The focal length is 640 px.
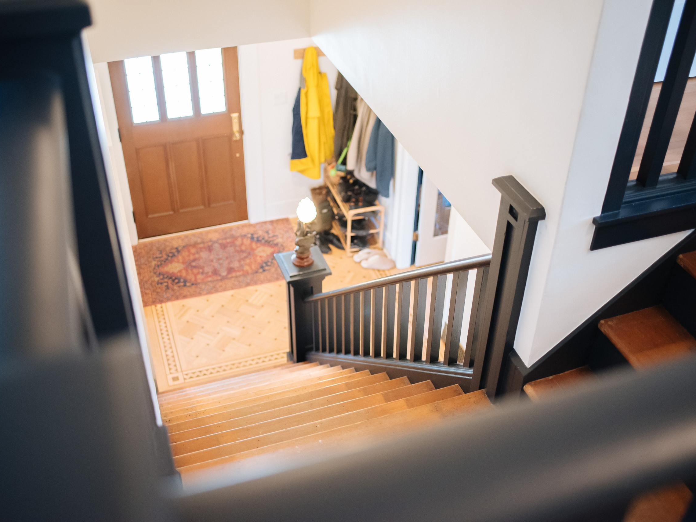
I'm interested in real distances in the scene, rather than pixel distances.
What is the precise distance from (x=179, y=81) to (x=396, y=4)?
3323mm

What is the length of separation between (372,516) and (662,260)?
220 centimetres

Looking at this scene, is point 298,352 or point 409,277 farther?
point 298,352

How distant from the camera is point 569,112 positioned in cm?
172

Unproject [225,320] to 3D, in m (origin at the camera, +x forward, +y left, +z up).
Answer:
(5.29, 1.01, -0.49)

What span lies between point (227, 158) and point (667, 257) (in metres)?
4.70

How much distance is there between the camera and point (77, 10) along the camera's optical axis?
695 mm

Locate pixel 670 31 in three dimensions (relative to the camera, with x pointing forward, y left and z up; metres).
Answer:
(2.97, -1.48, 1.05)

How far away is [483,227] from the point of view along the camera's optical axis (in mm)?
2382

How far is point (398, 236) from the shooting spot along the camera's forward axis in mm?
5757

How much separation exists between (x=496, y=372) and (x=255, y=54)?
13.3ft

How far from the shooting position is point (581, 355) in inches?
91.7

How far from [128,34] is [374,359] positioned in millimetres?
2208

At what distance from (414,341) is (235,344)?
7.45 feet

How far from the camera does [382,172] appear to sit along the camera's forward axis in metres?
5.58

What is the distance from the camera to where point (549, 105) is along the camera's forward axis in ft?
5.95

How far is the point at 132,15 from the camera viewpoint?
3.38 metres

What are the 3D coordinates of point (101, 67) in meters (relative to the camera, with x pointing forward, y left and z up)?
(5.20, 2.02, 1.58)

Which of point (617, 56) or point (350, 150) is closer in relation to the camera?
point (617, 56)

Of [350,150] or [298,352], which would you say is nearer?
[298,352]

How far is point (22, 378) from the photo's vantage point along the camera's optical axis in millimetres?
217

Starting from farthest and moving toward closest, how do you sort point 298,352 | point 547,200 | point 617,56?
point 298,352 > point 547,200 > point 617,56

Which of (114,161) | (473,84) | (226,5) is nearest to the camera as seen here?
(473,84)
